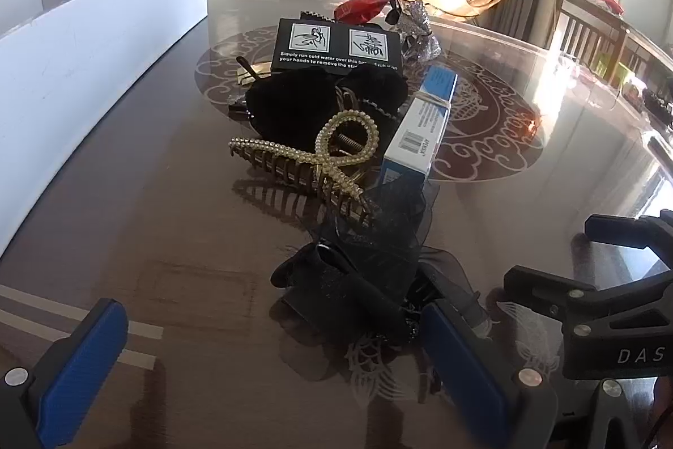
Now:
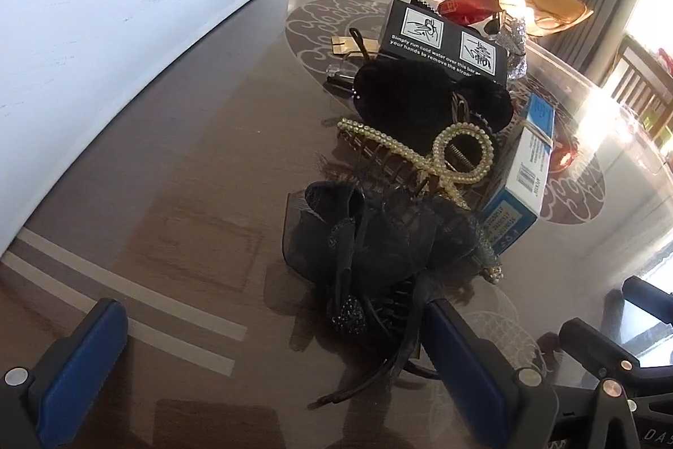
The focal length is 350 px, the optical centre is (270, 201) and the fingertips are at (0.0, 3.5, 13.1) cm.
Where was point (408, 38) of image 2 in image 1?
[296, 51]
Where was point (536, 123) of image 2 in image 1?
[430, 90]
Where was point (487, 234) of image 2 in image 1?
[382, 204]
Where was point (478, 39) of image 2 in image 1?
[369, 32]
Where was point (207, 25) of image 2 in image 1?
[124, 85]
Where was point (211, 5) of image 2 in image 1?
[124, 66]
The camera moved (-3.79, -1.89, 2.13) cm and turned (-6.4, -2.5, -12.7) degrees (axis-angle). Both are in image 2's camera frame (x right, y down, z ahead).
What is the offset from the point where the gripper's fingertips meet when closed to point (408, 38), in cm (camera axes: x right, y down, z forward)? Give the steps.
Match in image 1: (296, 51)
Lens distortion: too large to triangulate
Estimated depth ≈ 21.2 cm
Right of the camera ≈ 9.6 cm
Down from the camera ≈ -11.4 cm
Offset = (right, down, depth) - fingertips = (9.6, -11.4, 21.2) - (0.0, 3.5, 13.1) = (9.6, -14.9, 8.1) cm
Is that point where the fingertips would close? no
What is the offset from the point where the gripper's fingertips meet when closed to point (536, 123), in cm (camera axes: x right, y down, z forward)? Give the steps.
Match in image 1: (430, 90)
Lens distortion: too large to triangulate
Estimated depth ≈ 16.7 cm
Right of the camera ≈ 16.5 cm
Down from the camera ≈ -4.9 cm
Offset = (right, down, depth) - fingertips = (16.5, -4.9, 16.7) - (0.0, 3.5, 13.1) = (16.5, -8.4, 3.6) cm
Is that point where the fingertips would close? no
